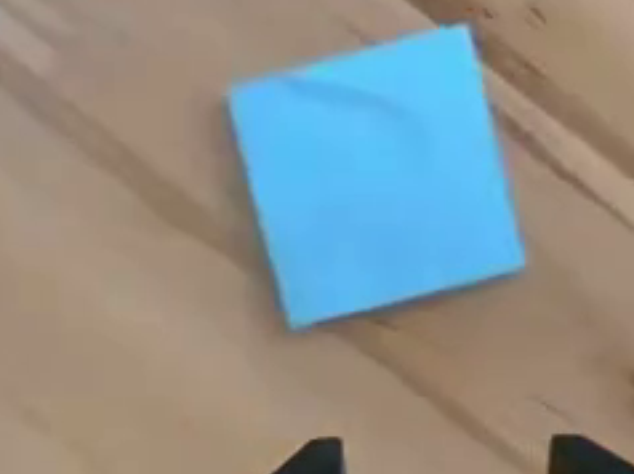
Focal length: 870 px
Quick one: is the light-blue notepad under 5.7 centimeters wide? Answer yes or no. no
